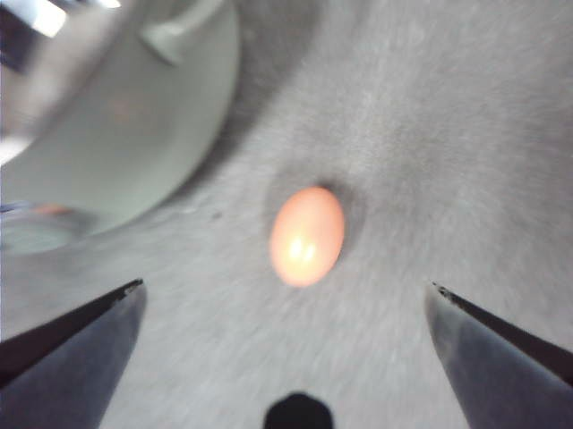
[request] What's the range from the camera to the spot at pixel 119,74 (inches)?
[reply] About 6.8 in from the camera.
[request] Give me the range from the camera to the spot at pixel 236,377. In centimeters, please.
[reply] Looks like 26.3 cm.
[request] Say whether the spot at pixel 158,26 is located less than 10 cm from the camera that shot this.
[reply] no
